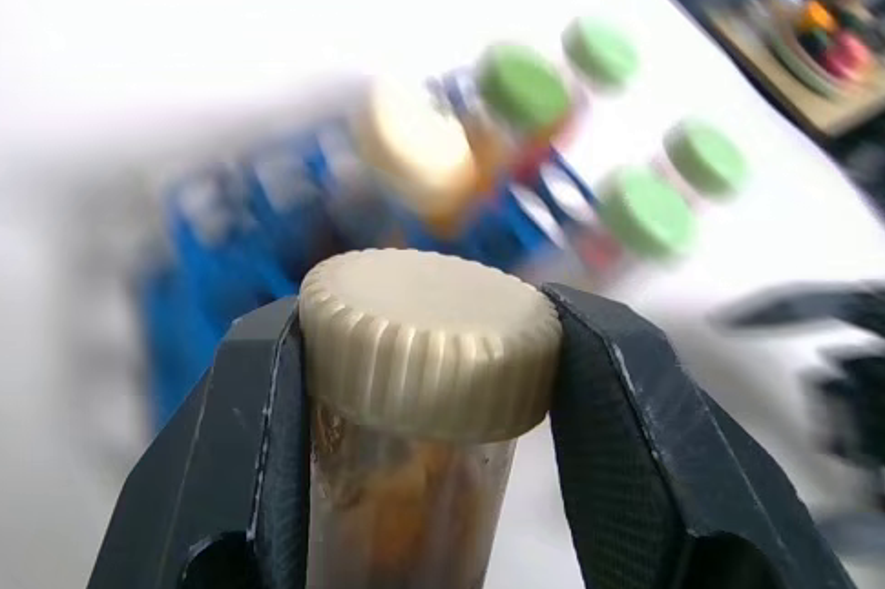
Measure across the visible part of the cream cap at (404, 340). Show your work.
True size ≈ 3.1 cm
Endpoints: (301, 319), (554, 373)
Apparent size = √((554 − 301)² + (373 − 319)²) = 259 px
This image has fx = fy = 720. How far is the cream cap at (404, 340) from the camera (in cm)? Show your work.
Distance = focal length × true size ÷ apparent size = 720 × 3.1 ÷ 259 = 8.6 cm
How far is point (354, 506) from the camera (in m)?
0.087
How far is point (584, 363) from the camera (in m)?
0.080
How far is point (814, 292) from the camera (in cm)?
34.8
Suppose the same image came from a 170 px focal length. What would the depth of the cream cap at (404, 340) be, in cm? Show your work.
Distance = focal length × true size ÷ apparent size = 170 × 3.1 ÷ 259 = 2.0 cm
